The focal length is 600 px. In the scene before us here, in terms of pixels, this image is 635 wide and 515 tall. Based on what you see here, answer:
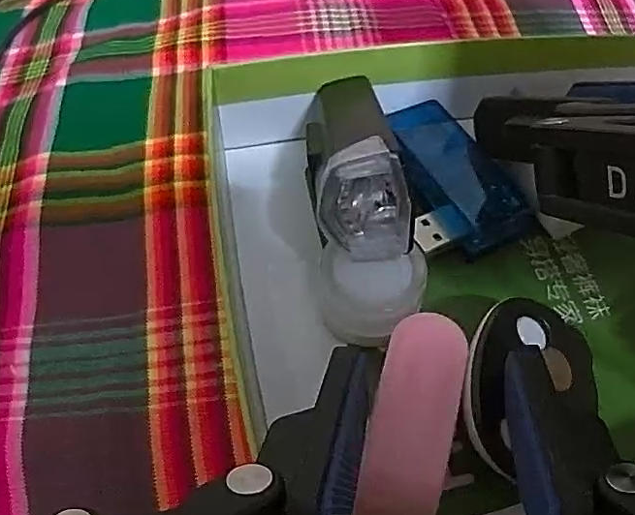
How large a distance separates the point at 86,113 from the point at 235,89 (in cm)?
7.0

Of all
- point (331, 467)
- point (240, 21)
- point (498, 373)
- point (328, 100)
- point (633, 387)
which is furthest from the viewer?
point (240, 21)

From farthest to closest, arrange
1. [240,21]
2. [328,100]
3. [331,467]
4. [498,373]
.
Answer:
1. [240,21]
2. [328,100]
3. [498,373]
4. [331,467]

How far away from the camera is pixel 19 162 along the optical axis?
19.5cm

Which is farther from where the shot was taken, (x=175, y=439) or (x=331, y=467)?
(x=175, y=439)

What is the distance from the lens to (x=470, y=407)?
0.120m

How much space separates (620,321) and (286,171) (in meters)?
0.112

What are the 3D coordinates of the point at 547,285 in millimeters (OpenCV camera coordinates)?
(66, 9, 163)

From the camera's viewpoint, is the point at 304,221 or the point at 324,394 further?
the point at 304,221

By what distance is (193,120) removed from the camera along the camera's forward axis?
20.4cm

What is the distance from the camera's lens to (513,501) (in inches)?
5.03

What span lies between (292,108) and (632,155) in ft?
0.401

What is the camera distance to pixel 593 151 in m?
0.089

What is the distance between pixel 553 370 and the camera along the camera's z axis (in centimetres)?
12.7

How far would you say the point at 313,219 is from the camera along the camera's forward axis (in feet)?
0.584

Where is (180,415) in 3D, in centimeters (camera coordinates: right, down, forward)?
(-3.5, 4.0, 14.4)

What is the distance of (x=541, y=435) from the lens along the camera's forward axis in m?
0.089

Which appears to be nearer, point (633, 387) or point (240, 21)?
point (633, 387)

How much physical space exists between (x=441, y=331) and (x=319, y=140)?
0.058 metres

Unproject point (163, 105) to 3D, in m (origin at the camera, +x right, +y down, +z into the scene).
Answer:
(-0.058, -0.054, 0.210)

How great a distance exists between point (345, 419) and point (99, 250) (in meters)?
0.105

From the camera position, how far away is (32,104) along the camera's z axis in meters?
0.213

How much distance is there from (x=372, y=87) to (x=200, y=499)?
141 mm
